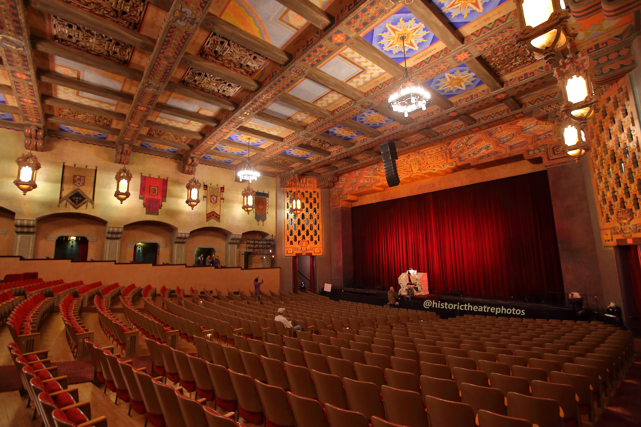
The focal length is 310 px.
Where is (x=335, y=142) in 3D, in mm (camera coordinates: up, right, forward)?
(2674, 575, 11570)

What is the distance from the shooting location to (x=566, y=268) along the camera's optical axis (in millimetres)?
8828

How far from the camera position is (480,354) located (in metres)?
3.54

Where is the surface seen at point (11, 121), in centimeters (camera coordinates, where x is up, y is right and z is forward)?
(298, -995, 997)

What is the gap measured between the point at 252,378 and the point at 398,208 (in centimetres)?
1285

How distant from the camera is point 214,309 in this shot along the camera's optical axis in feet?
24.0

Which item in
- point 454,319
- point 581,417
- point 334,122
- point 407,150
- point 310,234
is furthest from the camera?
point 310,234

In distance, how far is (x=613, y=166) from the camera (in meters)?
6.71

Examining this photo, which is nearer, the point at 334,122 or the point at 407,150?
the point at 334,122

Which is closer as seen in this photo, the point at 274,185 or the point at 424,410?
the point at 424,410

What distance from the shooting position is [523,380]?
254 centimetres

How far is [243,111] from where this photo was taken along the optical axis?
8.89 meters

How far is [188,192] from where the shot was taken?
41.0 ft

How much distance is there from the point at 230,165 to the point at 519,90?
1142cm

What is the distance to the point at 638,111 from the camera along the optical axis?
5621 mm

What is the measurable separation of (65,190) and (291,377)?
39.2 feet

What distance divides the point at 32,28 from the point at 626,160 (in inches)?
474

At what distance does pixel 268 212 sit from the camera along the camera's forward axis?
606 inches

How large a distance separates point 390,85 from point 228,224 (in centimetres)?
954

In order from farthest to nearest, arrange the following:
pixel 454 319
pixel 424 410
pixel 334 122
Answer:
pixel 334 122
pixel 454 319
pixel 424 410

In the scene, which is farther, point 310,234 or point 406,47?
point 310,234

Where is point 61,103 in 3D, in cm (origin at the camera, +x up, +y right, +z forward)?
(314, -736, 880)

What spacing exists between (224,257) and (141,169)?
5171 millimetres
